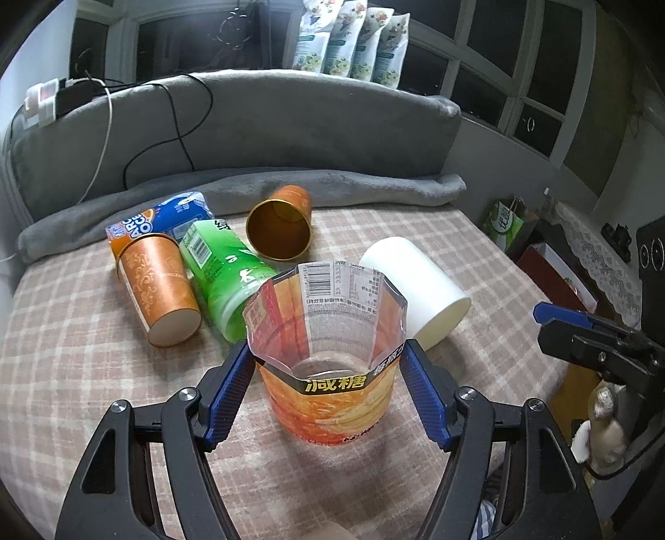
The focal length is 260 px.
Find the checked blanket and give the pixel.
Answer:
(67, 353)

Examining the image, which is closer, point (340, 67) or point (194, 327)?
point (194, 327)

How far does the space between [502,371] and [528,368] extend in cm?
4.9

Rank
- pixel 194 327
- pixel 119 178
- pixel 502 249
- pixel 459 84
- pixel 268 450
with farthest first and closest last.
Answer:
pixel 459 84 → pixel 502 249 → pixel 119 178 → pixel 194 327 → pixel 268 450

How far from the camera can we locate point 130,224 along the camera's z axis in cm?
20.1

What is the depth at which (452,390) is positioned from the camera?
0.254ft

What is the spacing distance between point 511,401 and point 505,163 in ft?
2.092

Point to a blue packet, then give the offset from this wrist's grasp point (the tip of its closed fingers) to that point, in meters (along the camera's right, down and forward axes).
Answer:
[162,219], offset (-0.171, -0.093, 0.091)

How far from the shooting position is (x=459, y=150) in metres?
0.460

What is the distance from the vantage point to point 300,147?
35.7 cm

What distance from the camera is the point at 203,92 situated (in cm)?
24.0

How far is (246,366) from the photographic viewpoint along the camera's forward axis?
103mm

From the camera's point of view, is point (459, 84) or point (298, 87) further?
point (459, 84)

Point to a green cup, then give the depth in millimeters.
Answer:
[224,273], 184 millimeters

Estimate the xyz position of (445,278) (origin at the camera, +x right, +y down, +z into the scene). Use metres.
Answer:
(0.099, 0.002, 0.199)

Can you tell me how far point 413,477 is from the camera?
142mm

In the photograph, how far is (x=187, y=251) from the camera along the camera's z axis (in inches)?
8.38

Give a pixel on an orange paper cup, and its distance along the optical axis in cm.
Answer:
(160, 286), 16.9 cm

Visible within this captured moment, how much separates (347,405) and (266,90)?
0.363 metres

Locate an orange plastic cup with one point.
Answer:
(328,374)

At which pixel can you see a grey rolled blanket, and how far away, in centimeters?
(332, 187), 36.8 centimeters

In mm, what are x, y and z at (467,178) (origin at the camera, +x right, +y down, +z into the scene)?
(345, -240, 531)

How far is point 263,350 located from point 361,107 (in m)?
0.382
